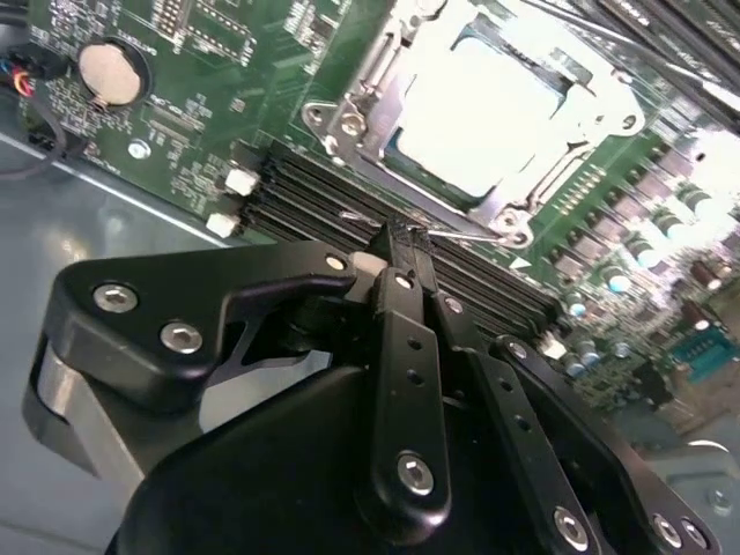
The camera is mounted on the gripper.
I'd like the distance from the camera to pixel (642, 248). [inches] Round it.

7 in.

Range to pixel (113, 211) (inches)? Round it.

7 in.

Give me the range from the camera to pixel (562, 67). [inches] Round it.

6 in.

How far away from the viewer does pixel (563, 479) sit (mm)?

74 mm.

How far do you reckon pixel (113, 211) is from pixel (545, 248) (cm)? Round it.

17 cm.

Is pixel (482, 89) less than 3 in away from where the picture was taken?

No.

